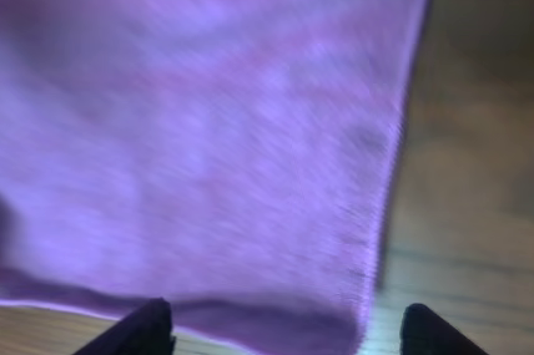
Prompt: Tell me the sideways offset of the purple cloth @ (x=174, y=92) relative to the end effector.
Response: Left by 6.3cm.

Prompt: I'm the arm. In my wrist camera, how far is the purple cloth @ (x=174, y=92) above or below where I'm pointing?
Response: Up by 2.6cm.

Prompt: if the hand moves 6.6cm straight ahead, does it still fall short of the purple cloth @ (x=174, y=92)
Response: Yep.

